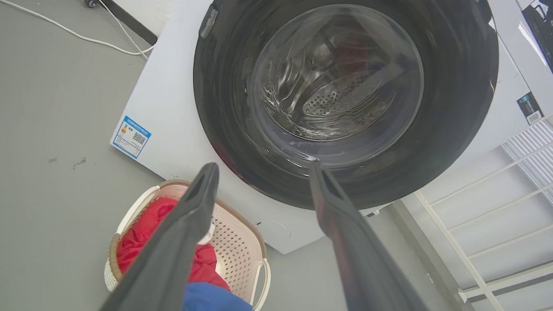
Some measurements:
The distance between the camera and the point at 504,214 comes out to 154.6 cm.
The depth of the point at 369,83 is 43.5 cm.
Looking through the camera, the point at 40,268 is about 38.1 cm away.
The point at 87,189 has a depth from the camera of 50.4 cm.
